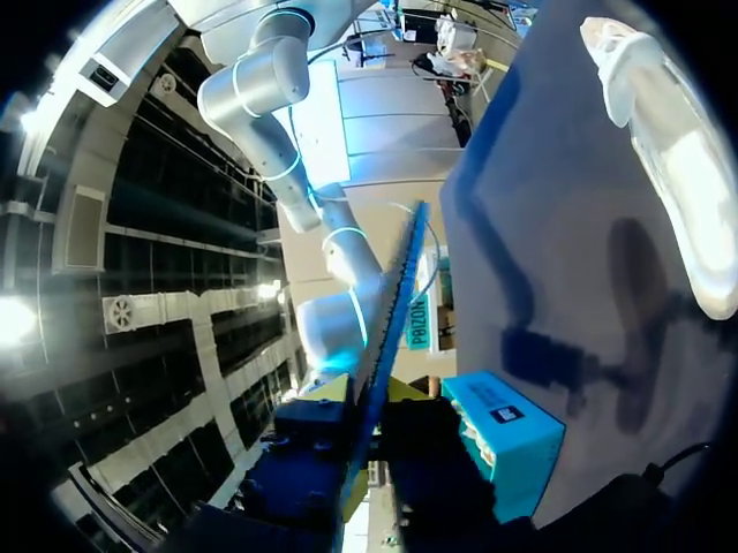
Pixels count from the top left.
the camera and point column 541, row 111 more than 10 cm apart? (yes/no) Answer: Yes
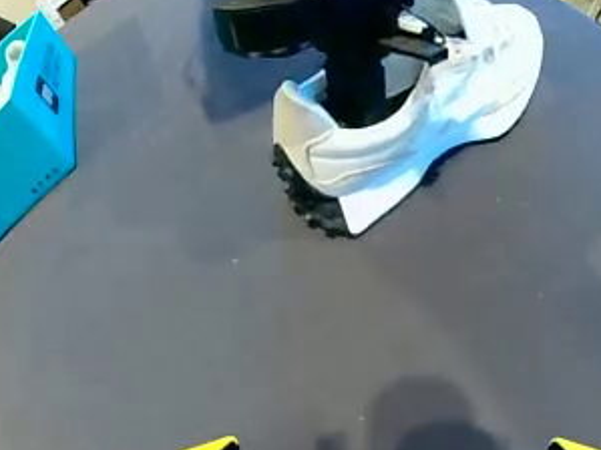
the camera and point column 382, row 422 more than 40 cm apart? (yes/no) Answer: No
